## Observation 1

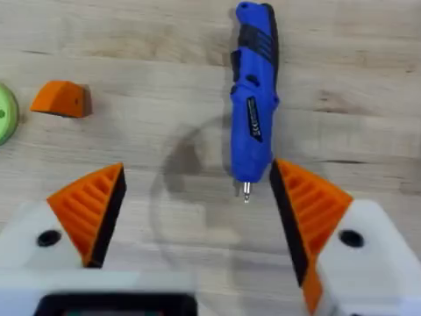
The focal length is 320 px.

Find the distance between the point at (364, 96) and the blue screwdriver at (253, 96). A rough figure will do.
146 millimeters

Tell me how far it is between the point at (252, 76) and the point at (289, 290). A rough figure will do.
268 millimeters

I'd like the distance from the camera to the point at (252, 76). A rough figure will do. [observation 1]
359 millimeters

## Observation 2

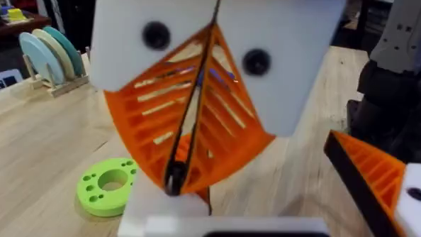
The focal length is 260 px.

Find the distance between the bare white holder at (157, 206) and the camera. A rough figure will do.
127 millimeters

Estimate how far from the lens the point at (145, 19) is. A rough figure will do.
110 millimeters

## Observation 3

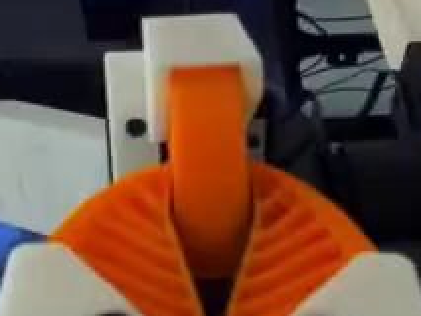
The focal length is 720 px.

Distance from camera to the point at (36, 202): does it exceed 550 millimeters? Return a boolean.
false

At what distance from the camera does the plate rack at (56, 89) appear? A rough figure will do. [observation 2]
538 millimeters

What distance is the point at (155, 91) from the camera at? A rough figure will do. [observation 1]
397 millimeters

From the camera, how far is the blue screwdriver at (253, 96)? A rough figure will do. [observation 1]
357 millimeters

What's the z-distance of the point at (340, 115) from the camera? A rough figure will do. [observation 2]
527 millimeters

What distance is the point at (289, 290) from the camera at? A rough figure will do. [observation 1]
412 millimeters

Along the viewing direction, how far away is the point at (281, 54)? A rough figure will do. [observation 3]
901 millimeters

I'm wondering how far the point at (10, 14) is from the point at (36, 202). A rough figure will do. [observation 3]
3606 millimeters

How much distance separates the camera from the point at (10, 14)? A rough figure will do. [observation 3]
3716 millimeters

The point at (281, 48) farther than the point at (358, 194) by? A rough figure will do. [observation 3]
478 millimeters

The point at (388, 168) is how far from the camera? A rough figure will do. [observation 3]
425 millimeters

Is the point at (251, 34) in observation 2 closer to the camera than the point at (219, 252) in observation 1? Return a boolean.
true

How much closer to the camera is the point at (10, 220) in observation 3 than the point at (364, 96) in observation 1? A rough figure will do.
66 millimeters

